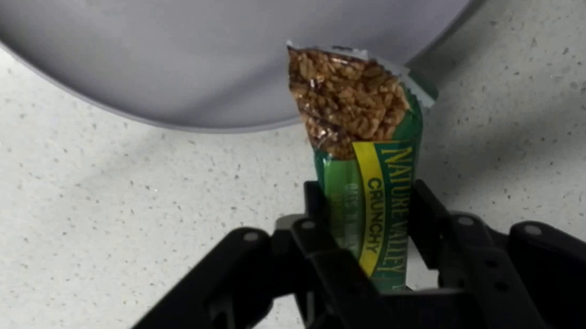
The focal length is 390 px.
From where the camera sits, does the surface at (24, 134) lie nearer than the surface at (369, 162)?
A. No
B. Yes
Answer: A.
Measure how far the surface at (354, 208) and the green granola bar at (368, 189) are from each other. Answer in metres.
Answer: 0.010 m
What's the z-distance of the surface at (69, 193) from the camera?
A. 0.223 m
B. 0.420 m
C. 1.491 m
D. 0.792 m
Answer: A.
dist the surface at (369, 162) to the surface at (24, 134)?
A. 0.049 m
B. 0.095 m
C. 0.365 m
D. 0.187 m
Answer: D.
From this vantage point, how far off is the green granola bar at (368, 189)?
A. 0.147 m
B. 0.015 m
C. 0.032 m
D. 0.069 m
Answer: A.
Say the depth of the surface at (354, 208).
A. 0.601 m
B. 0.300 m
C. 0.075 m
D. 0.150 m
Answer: D.
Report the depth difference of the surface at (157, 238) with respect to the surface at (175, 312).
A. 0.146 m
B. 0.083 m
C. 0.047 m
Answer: A.
